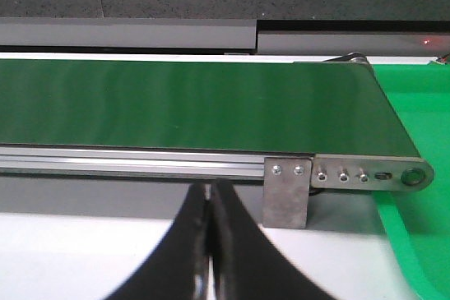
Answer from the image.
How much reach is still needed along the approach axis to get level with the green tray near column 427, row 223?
16.9 cm
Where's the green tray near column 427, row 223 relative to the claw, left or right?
Right
